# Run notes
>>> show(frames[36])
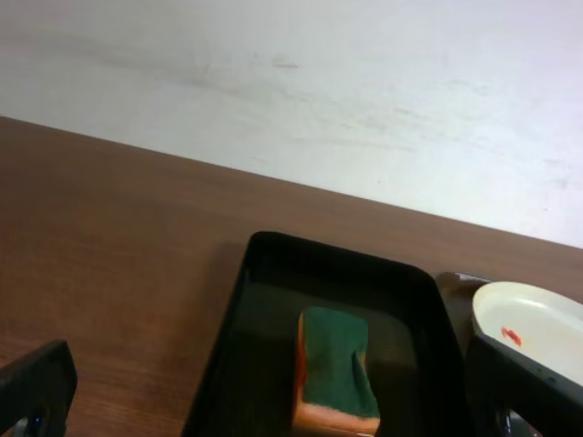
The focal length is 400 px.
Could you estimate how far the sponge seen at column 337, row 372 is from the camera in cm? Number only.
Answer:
28.1
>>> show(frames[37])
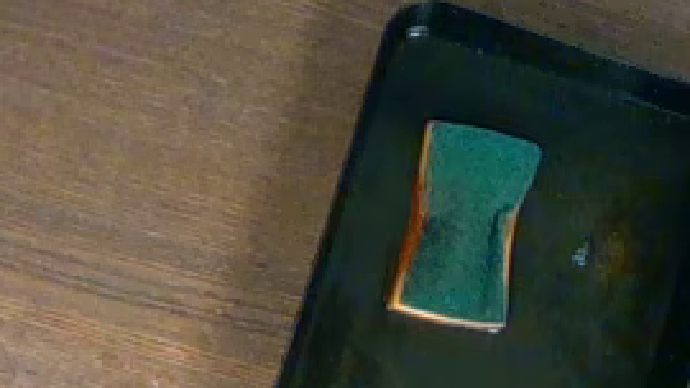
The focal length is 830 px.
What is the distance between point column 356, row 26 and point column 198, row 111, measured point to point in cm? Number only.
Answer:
9.2
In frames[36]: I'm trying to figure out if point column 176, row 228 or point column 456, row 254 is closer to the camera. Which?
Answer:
point column 176, row 228
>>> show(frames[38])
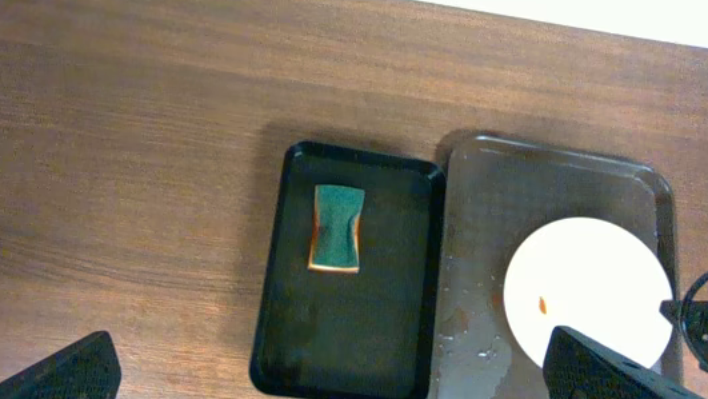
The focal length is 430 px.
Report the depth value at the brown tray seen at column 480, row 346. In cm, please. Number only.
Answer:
50.4
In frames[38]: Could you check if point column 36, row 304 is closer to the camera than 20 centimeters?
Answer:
Nope.
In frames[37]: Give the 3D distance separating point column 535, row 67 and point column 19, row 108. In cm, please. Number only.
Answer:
25.9
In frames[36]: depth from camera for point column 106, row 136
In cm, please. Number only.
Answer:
62.0
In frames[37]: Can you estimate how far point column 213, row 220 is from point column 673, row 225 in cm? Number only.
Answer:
23.7
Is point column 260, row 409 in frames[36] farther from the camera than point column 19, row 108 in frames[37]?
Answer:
Nope.
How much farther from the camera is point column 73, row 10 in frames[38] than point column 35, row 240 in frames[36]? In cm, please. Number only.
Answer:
15.6
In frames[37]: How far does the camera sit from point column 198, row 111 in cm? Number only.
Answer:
42.4
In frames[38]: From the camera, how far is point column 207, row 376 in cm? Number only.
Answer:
45.5
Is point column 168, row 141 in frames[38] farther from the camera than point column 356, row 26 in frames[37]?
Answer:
Yep.
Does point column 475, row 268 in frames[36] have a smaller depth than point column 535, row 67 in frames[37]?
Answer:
Nope.
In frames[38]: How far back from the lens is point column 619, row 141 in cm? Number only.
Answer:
59.3
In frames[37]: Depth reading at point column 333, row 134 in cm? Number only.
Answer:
42.6
